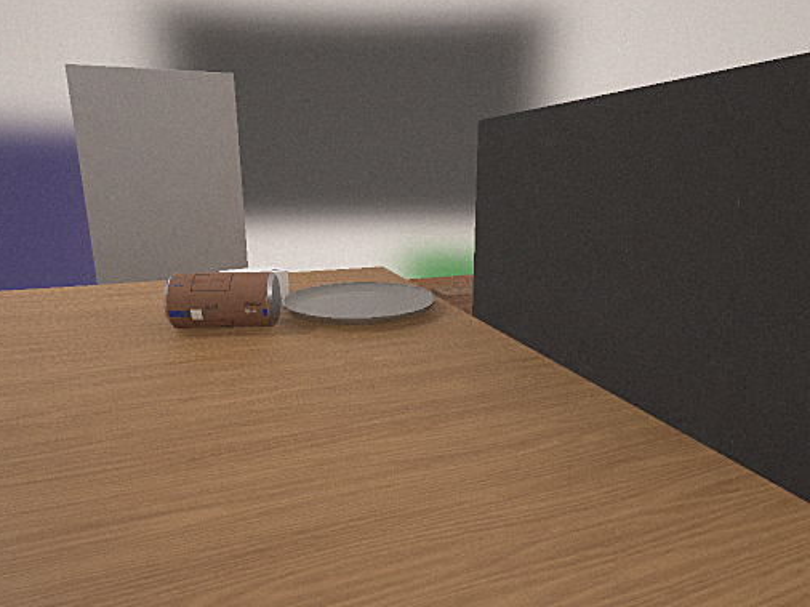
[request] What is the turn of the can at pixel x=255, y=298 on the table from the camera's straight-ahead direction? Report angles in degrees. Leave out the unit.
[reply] 86
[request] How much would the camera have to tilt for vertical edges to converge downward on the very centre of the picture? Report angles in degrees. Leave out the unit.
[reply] 76
